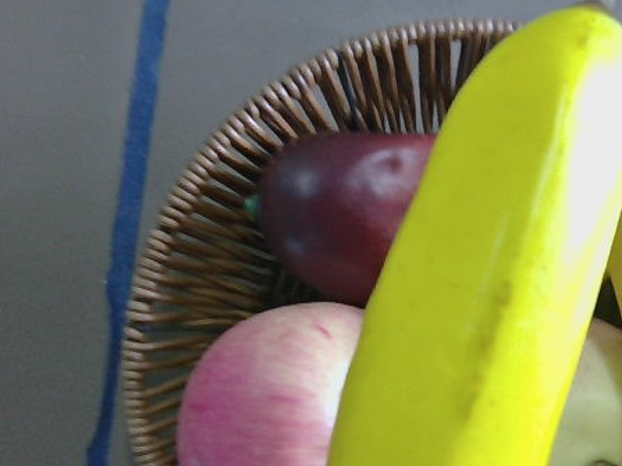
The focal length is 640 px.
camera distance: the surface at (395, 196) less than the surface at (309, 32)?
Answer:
yes
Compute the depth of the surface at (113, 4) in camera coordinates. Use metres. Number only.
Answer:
0.261
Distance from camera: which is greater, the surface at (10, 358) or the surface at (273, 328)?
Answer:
surface at (10, 358)
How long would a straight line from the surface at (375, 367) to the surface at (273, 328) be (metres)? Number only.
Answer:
0.079
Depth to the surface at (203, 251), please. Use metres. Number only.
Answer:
0.226
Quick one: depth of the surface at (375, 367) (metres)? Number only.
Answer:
0.111
